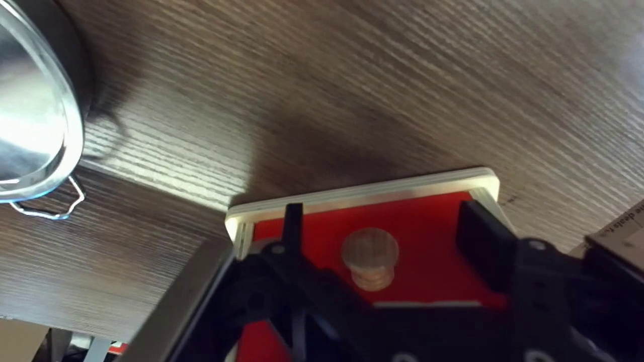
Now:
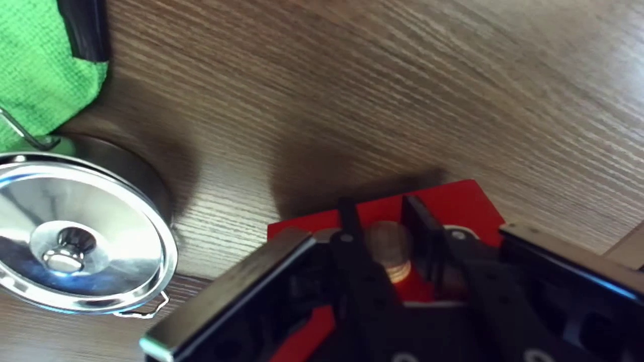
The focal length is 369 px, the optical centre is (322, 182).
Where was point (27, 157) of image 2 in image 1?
out of view
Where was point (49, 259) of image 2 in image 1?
out of view
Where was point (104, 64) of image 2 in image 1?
out of view
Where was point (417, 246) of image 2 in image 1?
on the gripper
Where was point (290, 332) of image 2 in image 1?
on the gripper
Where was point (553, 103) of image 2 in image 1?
out of view
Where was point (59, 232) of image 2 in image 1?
out of view
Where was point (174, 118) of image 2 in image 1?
out of view
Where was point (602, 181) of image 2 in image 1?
out of view
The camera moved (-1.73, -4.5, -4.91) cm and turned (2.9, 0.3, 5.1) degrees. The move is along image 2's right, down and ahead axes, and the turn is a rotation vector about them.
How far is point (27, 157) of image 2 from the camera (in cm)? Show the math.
Match in image 1: out of view, so can't triangulate
Depth by eye ≈ 15.8 cm
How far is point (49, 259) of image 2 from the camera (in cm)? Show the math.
Match in image 1: out of view, so can't triangulate
Depth by eye ≈ 17.5 cm
